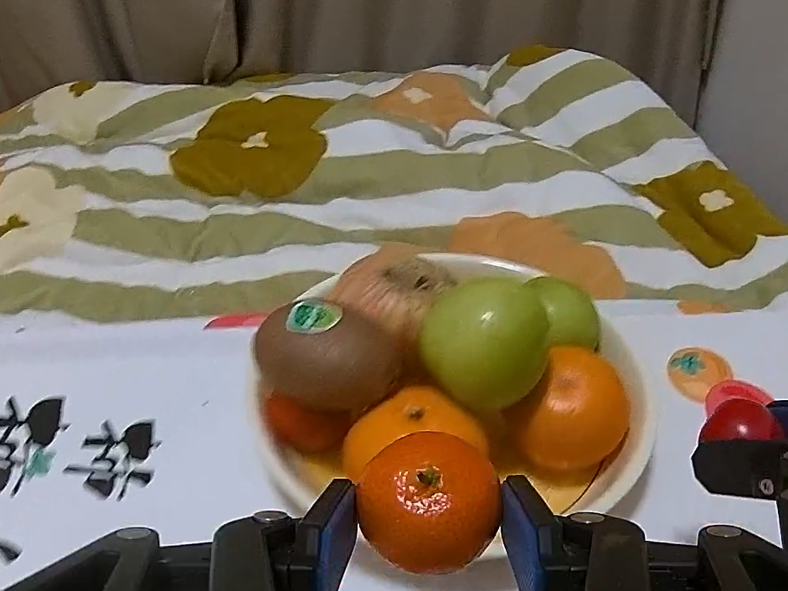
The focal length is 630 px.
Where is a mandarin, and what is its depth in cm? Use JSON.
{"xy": [428, 501], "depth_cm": 14.0}
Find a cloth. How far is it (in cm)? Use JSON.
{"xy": [47, 374], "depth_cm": 33.8}
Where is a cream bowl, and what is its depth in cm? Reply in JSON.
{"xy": [632, 440], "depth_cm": 28.5}
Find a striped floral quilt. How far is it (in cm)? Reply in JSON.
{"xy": [271, 172], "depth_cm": 85.6}
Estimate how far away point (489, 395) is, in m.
0.258
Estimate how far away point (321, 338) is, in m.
0.254
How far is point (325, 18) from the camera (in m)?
1.163
